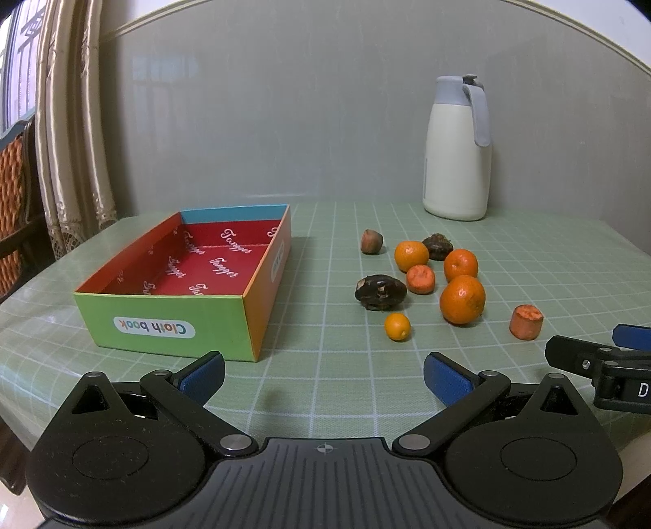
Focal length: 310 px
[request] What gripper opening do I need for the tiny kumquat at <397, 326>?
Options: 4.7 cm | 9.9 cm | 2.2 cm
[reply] 2.2 cm
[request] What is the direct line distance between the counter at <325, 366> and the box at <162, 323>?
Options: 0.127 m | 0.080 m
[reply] 0.127 m
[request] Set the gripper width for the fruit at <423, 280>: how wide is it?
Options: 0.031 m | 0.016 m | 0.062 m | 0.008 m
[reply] 0.031 m
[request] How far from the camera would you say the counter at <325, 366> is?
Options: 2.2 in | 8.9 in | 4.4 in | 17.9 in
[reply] 8.9 in
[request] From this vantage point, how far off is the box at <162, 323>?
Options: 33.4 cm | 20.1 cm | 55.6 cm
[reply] 20.1 cm
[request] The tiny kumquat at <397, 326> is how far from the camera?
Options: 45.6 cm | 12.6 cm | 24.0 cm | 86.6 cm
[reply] 24.0 cm
